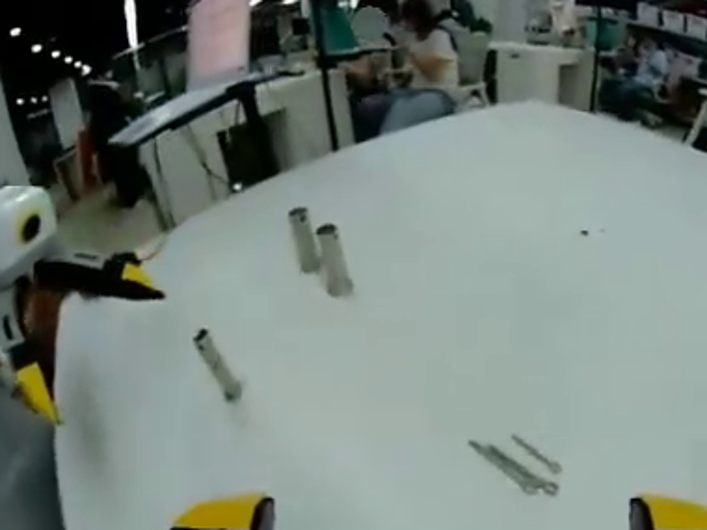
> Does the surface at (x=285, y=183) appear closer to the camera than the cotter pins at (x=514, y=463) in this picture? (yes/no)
no
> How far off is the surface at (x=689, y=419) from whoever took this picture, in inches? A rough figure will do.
7in
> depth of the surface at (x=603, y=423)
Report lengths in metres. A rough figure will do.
0.20m
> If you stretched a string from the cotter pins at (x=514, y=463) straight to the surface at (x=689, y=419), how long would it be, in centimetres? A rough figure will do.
14cm
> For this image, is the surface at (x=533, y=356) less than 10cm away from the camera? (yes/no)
no
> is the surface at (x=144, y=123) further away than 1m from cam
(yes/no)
no
